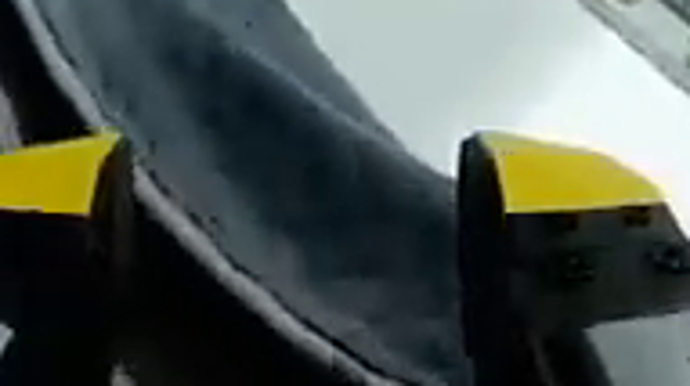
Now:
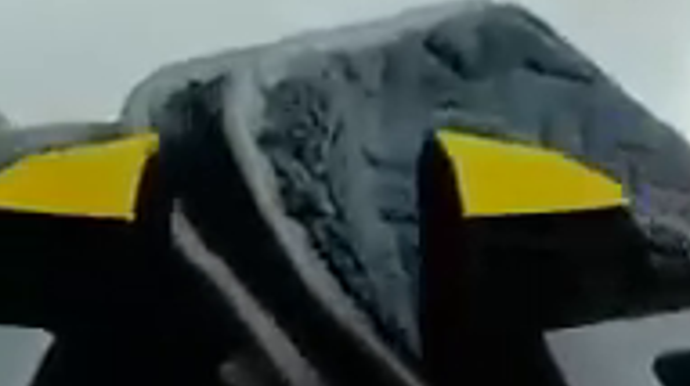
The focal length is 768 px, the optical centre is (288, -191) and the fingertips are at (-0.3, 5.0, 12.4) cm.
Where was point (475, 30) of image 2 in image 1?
out of view
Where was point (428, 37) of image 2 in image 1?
out of view
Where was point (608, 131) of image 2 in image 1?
[267, 31]
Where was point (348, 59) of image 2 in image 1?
out of view
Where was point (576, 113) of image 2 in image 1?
[247, 11]
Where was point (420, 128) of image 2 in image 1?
out of view
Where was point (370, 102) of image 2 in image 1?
out of view
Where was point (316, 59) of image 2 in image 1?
out of view
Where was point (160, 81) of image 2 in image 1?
out of view
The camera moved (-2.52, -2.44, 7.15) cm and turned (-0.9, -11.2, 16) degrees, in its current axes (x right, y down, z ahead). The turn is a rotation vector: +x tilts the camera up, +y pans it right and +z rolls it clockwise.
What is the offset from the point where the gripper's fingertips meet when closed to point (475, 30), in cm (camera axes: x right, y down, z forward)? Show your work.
In image 1: out of view, so can't triangulate
Estimated depth ≈ 20.8 cm
Right of the camera ≈ 5.3 cm
Down from the camera ≈ 6.3 cm
From the fingertips = (right, down, depth) - fingertips = (5.3, 6.3, 20.8) - (-0.3, 5.0, 12.4) = (5.6, 1.3, 8.4) cm
Between the fingers? no
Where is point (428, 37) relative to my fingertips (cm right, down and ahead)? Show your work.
In image 1: out of view, so can't triangulate
Estimated depth ≈ 19.2 cm
Right of the camera ≈ 3.6 cm
Down from the camera ≈ 6.0 cm
From the fingertips = (right, down, depth) - fingertips = (3.6, 6.0, 19.2) - (-0.3, 5.0, 12.4) = (3.9, 1.0, 6.8) cm
Between the fingers? no
